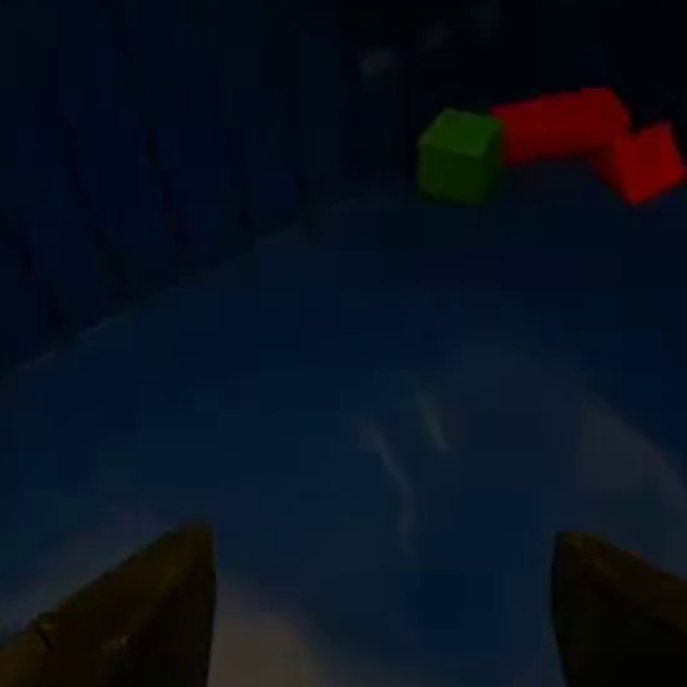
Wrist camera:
the spot where the red block at 559,127 is: what camera-relative move (left/right, up/down, forward/back) gets the green block at 459,144 there? No need to be exact.
Answer: Right by 51 mm, up by 15 mm and forward by 18 mm.
Is the red block at 559,127 narrow enough to grasp if the fingers open to 53 mm?
Answer: Yes.
Is the green block at 459,144 too wide to fit in a gripper that opens to 20 mm?
Answer: Yes.
